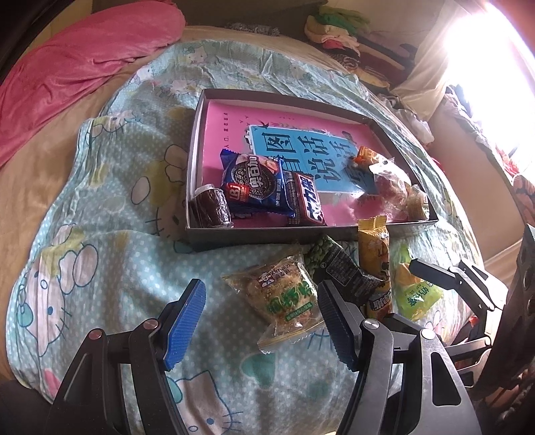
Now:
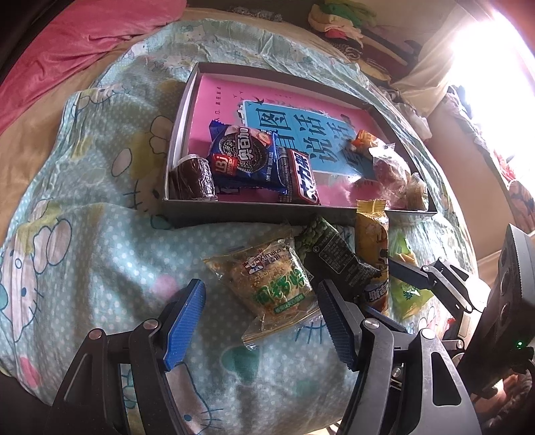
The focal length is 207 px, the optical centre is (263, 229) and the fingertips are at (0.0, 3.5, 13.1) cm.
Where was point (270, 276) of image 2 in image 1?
[280, 288]
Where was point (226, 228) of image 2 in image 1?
[242, 250]
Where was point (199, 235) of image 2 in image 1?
[218, 258]
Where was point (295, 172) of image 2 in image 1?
[302, 195]
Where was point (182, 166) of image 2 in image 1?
[200, 197]
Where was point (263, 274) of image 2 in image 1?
[275, 286]
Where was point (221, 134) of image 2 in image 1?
[232, 163]
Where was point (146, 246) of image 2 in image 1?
[171, 269]
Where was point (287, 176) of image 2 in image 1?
[294, 200]
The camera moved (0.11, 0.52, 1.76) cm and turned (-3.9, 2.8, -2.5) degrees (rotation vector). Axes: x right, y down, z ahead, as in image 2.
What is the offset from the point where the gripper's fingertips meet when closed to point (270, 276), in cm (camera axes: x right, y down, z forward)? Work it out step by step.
Same point in image 1: (280, 288)
Lens distortion: small
Corrected for the turn = (280, 288) rotated by (3.9, -2.8, 2.5) degrees = (267, 273)
Disparity in x = 267 - 270 = -3 px, too small to triangulate
Estimated depth ≈ 11.3 cm
Right of the camera = (x - centre x) × depth / focal length = (270 - 263) × 11.3 / 207 = 0.4 cm
Down from the camera = (y - centre y) × depth / focal length = (276 - 229) × 11.3 / 207 = 2.6 cm
Offset = (right, down, depth) - fingertips = (0.4, 2.6, 11.3) - (0.0, 3.5, 13.1) = (0.4, -0.9, -1.8) cm
Is that point where the fingertips would close? maybe
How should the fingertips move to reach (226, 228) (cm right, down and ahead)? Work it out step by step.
Same point in image 1: (242, 250)
Lens distortion: small
Corrected for the turn = (242, 250) rotated by (3.9, -2.8, 2.5) degrees = (231, 235)
Disparity in y = 235 - 228 = 7 px, too small to triangulate
Estimated depth ≈ 13.7 cm
Right of the camera = (x - centre x) × depth / focal length = (226 - 263) × 13.7 / 207 = -2.4 cm
Down from the camera = (y - centre y) × depth / focal length = (228 - 229) × 13.7 / 207 = -0.1 cm
Offset = (right, down, depth) - fingertips = (-2.4, -0.1, 13.7) - (0.0, 3.5, 13.1) = (-2.4, -3.6, 0.6) cm
Is that point where the fingertips would close? no
